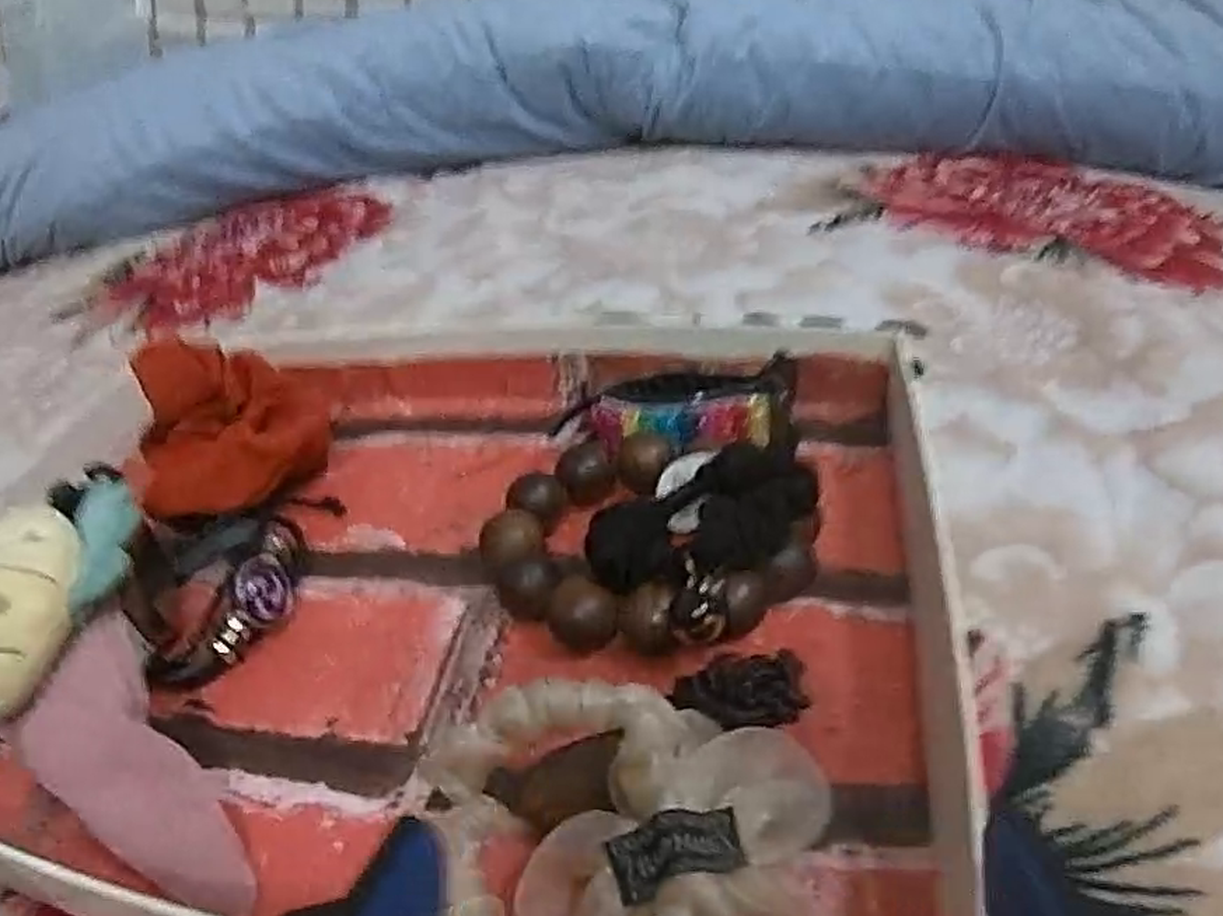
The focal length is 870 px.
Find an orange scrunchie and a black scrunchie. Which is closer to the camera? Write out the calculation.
Orange scrunchie: at (234, 429), depth ≈ 26.5 cm
Black scrunchie: at (748, 499), depth ≈ 21.8 cm
Depths: 21.8 < 26.5
Answer: black scrunchie
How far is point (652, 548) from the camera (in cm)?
21.9
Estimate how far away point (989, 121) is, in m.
0.57
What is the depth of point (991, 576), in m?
0.25
